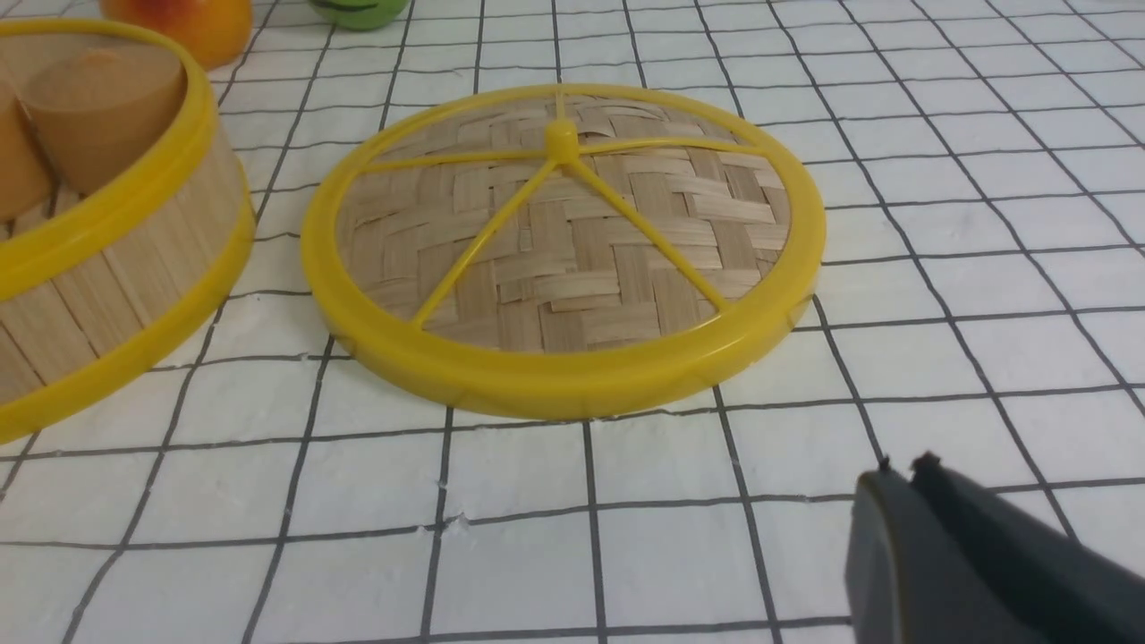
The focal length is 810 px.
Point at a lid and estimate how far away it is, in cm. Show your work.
Pixel: (563, 241)
Opposite edges: (300, 252), (823, 252)
Apparent size = 823 - 300 = 523 px
Physical size: about 21.5 cm
Depth = focal length * physical size / apparent size = 810 * 21.5 / 523 = 33.3 cm
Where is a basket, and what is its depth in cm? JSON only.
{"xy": [115, 276], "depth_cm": 29.0}
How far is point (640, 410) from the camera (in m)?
0.29
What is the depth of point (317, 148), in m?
0.43
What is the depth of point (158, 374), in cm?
31.4
